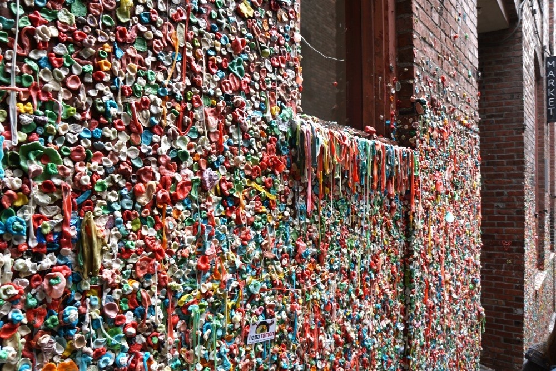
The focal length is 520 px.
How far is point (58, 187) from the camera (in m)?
1.144
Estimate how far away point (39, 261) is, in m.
1.123
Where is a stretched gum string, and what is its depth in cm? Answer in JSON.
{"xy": [66, 216], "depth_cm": 114.5}
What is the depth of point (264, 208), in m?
1.533
